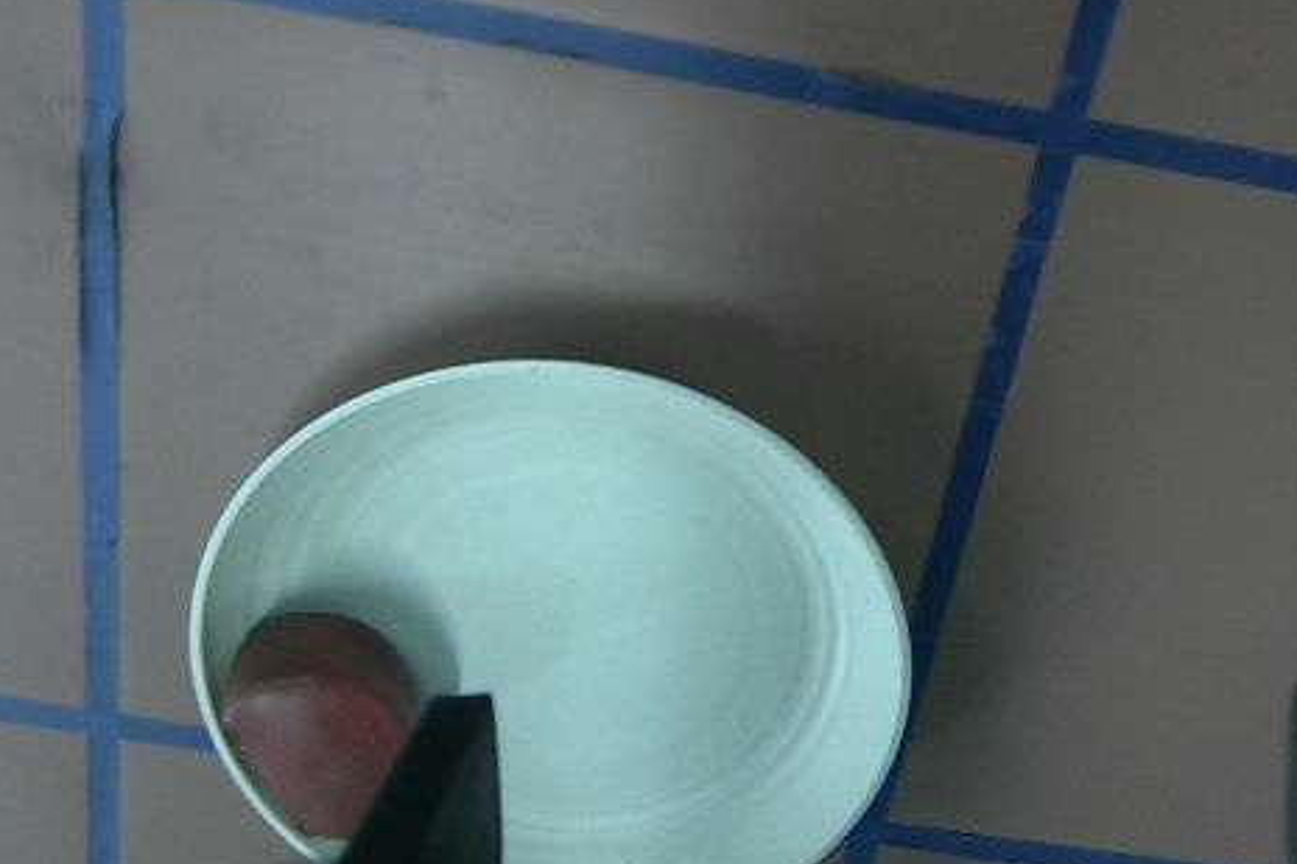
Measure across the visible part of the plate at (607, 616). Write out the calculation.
Physical span: about 19.8 cm
Opposite edges: (188, 641), (909, 641)
Apparent span = 909 - 188 = 721 px
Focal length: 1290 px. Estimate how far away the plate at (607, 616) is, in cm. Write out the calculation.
Depth = focal length * physical span / apparent span = 1290 * 19.8 / 721 = 35.4 cm
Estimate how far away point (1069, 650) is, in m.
0.39
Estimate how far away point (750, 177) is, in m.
0.34
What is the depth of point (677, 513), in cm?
36.9
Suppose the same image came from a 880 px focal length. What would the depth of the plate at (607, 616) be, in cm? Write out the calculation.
Depth = focal length * physical span / apparent span = 880 * 19.8 / 721 = 24.2 cm
